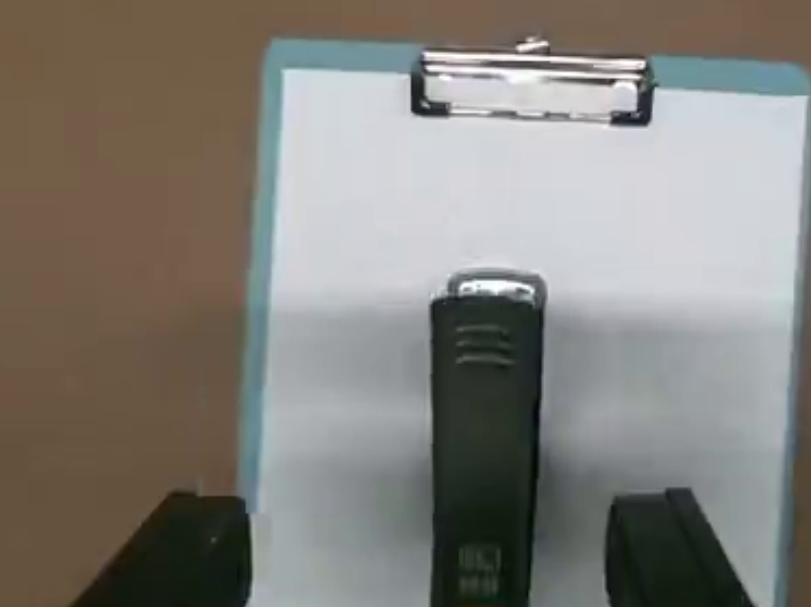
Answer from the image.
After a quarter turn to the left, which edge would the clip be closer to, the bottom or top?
top
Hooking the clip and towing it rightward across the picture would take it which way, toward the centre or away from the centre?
away from the centre
